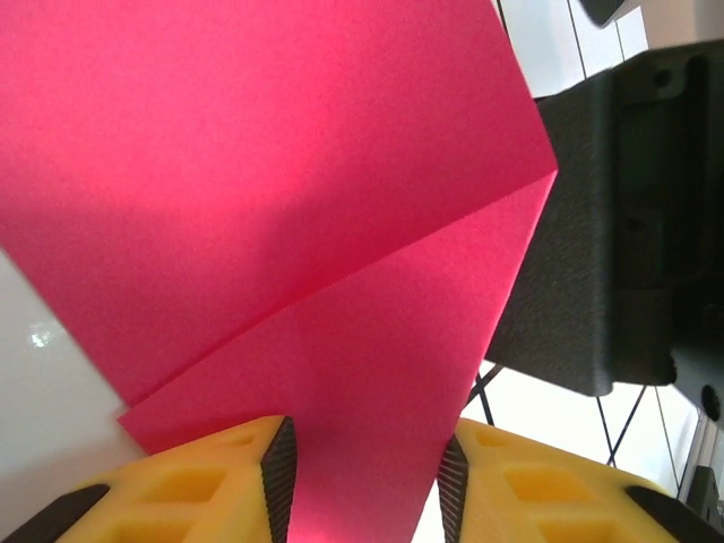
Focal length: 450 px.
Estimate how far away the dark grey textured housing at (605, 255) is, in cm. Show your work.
Real size ≈ 6.1 cm
Edges: (605, 71), (605, 395)
Apparent size = 395 − 71 = 324 px
Distance from the camera = focal length × real size / apparent size = 450 × 6.1 / 324 = 8.5 cm
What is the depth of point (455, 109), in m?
0.073
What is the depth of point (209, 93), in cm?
7.8
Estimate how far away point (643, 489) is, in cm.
6.2
